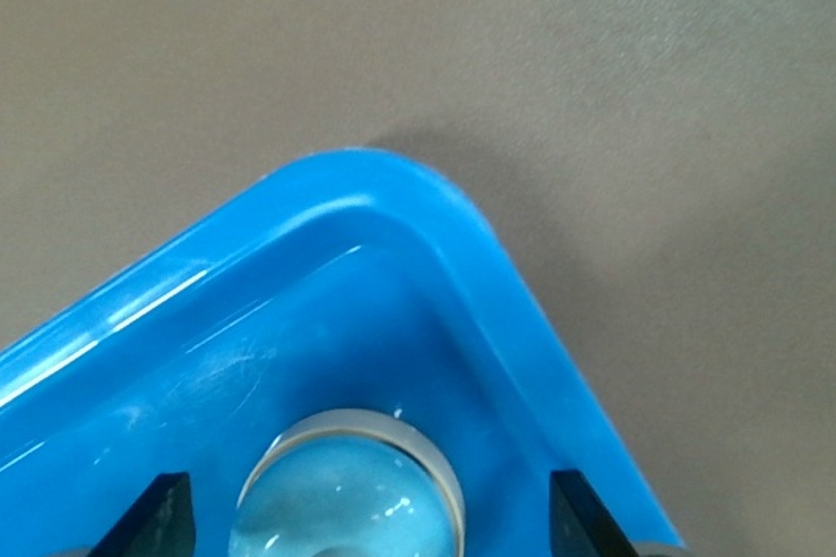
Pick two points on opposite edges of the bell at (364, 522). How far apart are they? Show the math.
Physical size ≈ 6.0 cm
Opposite edges: (234, 522), (464, 522)
Size in the image = 464 − 234 = 230 px
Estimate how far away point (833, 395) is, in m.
0.164
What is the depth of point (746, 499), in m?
0.169
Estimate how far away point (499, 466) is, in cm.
17.3
